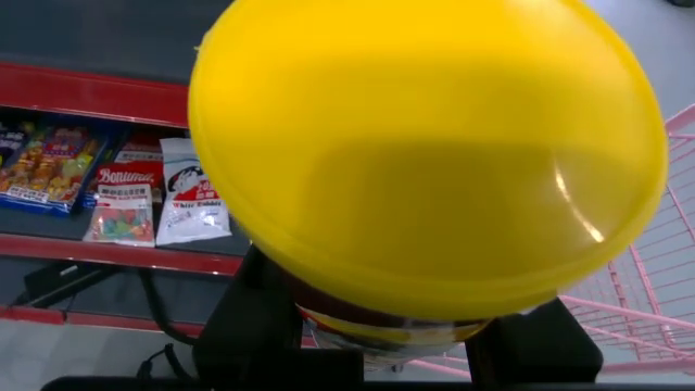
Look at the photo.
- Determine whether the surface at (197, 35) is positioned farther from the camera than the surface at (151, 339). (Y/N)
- N
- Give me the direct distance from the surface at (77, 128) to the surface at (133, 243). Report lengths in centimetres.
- roughly 29.5 centimeters
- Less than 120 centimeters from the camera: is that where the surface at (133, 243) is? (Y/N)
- Y
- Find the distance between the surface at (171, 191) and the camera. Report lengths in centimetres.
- Approximately 68.1 centimeters.
